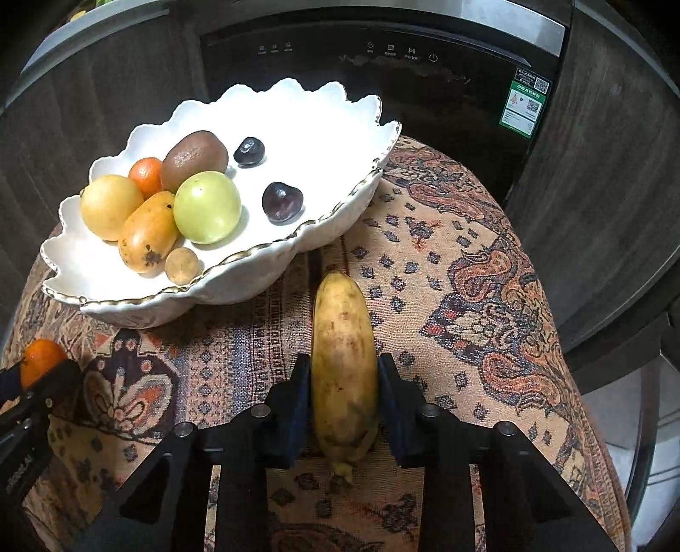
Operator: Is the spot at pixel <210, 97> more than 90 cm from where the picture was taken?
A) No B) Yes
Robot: A
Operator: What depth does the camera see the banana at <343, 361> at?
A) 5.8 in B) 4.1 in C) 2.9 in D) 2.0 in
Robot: B
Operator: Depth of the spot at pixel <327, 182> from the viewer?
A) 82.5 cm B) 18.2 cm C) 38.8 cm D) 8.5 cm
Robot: B
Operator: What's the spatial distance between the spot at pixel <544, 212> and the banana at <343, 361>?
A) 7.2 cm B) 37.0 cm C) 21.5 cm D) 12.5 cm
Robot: B
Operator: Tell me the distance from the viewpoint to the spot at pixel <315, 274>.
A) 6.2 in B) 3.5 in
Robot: A
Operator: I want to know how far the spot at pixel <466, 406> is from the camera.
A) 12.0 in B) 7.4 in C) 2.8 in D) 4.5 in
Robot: D
